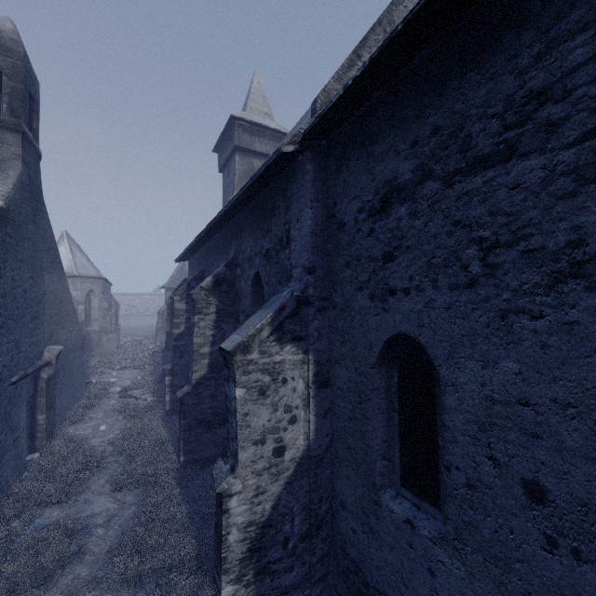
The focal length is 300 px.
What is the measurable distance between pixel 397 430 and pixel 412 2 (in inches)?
328

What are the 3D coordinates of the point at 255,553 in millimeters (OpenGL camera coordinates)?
(-612, -3689, -4301)

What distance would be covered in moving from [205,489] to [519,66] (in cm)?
868

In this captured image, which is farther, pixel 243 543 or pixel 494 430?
pixel 243 543

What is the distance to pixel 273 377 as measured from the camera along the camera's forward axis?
179 inches

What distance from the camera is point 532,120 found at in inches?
93.5

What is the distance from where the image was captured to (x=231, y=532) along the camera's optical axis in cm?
416

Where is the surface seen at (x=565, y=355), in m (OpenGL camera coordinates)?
(1.97, -0.42, -2.19)

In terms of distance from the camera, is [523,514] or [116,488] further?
[116,488]

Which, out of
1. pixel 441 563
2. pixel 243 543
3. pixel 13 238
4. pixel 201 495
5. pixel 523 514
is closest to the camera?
pixel 523 514

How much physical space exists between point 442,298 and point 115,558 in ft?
21.5

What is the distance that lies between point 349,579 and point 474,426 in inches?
139

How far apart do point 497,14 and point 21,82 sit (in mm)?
11786

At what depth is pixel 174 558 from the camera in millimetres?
5250

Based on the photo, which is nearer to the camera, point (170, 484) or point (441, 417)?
point (441, 417)

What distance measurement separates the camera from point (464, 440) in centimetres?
287

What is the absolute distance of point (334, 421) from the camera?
4773 millimetres

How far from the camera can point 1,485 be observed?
21.5 ft

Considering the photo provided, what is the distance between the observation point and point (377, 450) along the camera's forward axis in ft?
13.0

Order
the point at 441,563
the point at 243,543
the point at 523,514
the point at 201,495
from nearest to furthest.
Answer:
the point at 523,514 → the point at 441,563 → the point at 243,543 → the point at 201,495

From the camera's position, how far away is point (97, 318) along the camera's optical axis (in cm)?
2895

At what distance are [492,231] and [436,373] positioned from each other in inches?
64.1

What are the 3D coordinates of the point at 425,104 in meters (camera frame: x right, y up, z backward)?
(1.39, 2.12, -3.27)
